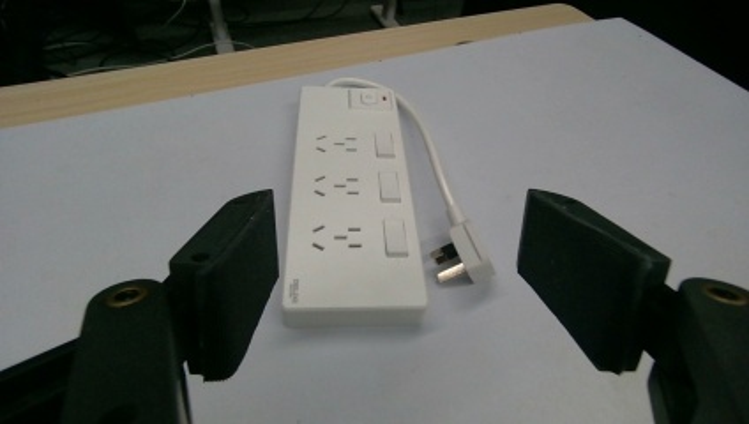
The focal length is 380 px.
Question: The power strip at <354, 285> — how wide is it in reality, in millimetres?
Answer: roughly 82 millimetres

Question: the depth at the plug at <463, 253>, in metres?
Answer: roughly 0.240 metres

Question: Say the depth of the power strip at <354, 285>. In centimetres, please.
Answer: roughly 22.7 centimetres

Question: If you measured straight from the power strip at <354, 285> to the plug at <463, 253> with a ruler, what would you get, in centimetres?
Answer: roughly 7.1 centimetres

